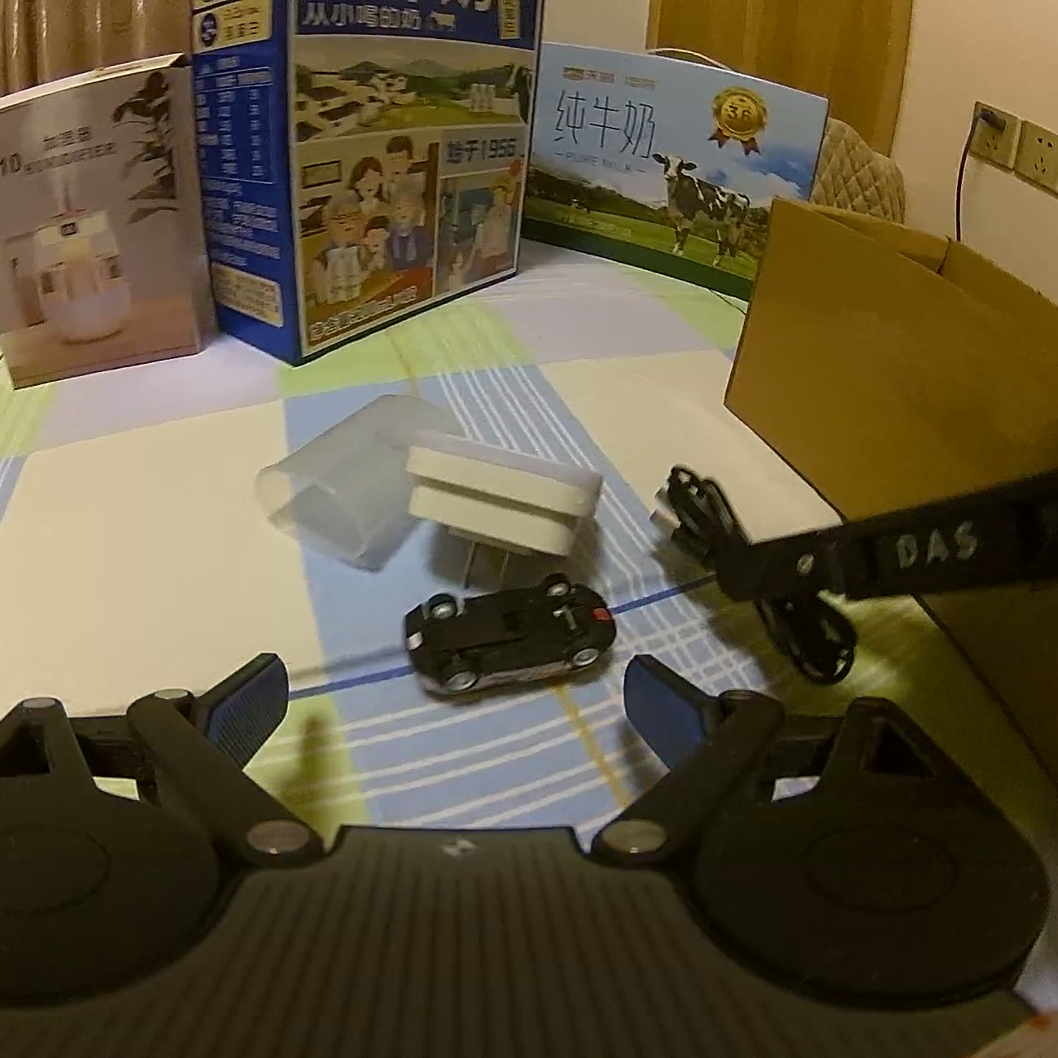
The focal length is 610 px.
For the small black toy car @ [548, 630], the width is 2.8 cm.
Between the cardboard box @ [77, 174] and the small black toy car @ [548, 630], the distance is 32.1 cm.
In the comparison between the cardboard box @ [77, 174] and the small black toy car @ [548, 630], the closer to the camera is the small black toy car.
